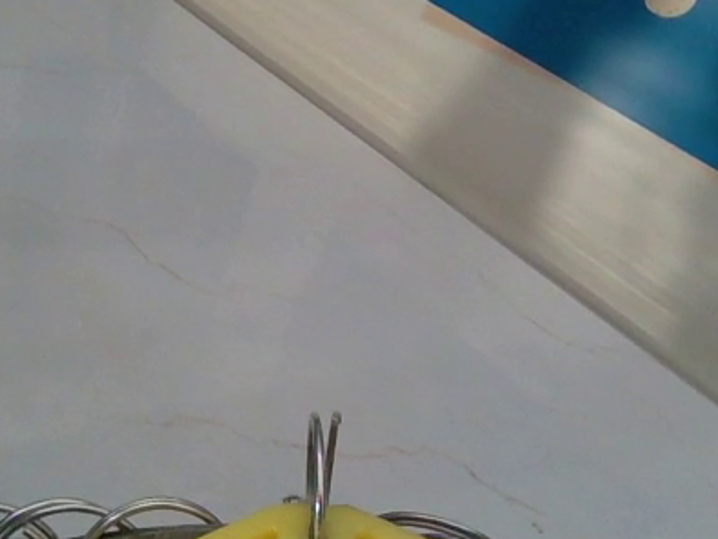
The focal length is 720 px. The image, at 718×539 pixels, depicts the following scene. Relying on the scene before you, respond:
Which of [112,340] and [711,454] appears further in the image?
[711,454]

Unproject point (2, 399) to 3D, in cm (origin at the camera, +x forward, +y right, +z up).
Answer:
(31.1, -16.0, -5.8)

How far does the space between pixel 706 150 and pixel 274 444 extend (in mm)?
374

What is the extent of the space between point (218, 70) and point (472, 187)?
26.7cm

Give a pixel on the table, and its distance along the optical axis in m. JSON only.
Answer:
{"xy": [94, 212], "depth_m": 0.443}

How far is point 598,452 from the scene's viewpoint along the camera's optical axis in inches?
17.01

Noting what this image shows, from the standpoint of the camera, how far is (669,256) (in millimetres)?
551

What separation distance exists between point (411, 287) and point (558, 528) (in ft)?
0.62

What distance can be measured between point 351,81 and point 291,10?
0.354ft

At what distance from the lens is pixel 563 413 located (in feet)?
1.48

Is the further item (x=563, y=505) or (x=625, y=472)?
(x=625, y=472)

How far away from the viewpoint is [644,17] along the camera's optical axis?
20.83 inches

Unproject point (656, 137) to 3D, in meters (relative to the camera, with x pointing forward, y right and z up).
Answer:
(0.540, 0.216, 0.096)

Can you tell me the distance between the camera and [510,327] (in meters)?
0.51

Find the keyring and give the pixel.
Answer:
(318, 450)

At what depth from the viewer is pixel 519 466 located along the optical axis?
1.308 ft

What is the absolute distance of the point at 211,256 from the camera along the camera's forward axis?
1.475ft

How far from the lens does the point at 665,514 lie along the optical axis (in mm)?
409

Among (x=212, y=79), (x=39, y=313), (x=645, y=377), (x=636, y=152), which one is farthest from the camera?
(x=212, y=79)
